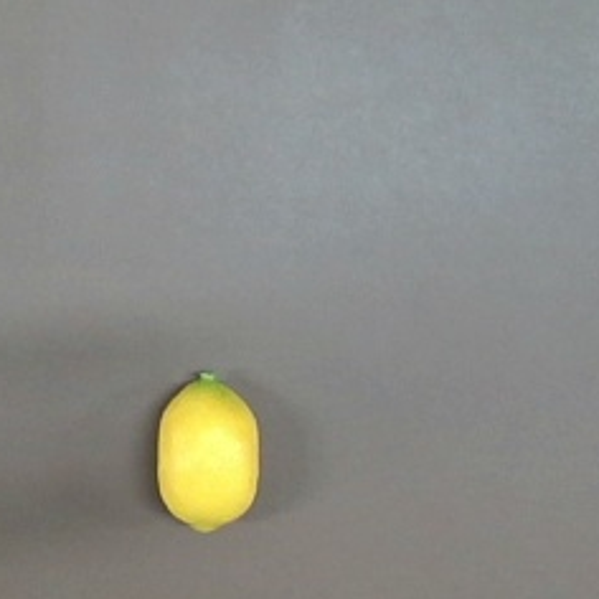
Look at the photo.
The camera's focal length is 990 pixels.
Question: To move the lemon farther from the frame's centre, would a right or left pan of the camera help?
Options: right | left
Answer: right

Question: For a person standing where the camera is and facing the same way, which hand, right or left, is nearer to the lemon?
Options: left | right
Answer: left

